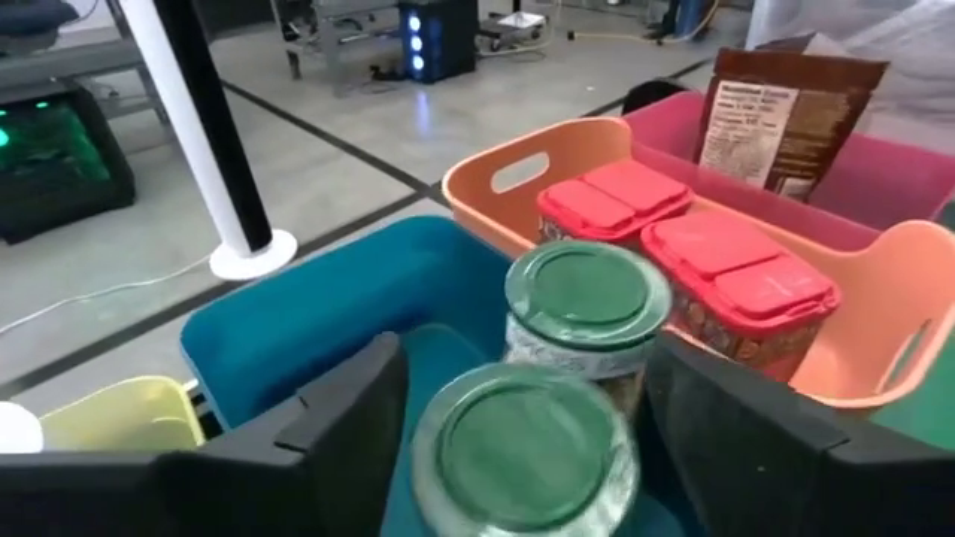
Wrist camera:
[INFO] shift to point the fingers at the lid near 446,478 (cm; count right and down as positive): (-1.7, 1.6)
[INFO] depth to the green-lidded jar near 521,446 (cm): 10.2
